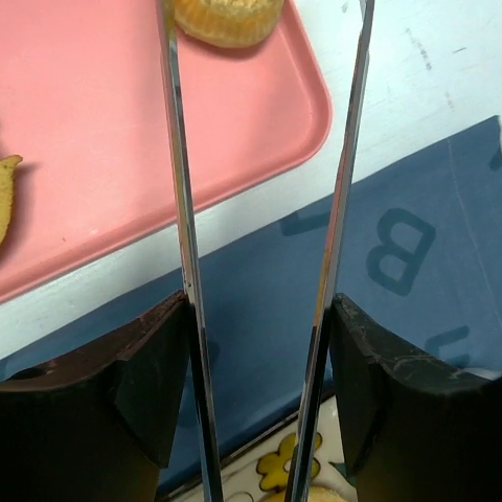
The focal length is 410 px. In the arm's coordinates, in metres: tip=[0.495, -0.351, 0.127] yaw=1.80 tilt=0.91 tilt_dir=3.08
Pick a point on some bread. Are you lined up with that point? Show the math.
Bread: pixel (223, 23)
Spot straight below the gripper: (206, 278)
Error right in the image: about 0.002 m
Error up in the image: about 0.135 m
Image right, in the arm's axes = (cos(yaw), sin(yaw)) = (cos(1.80), sin(1.80)) = (-0.227, 0.974)
Image up, in the arm's axes = (-sin(yaw), cos(yaw)) = (-0.974, -0.227)
Move = error right * image right + error up * image up = 0.002 * (-0.227, 0.974) + 0.135 * (-0.974, -0.227) = (-0.132, -0.029) m
New position = tip + move = (0.495, -0.351) + (-0.132, -0.029) = (0.363, -0.380) m
Length of the move = sqrt((-0.132)^2 + (-0.029)^2) = 0.135 m
Lined up (within 0.02 m)? 0.135 >= 0.02, so no
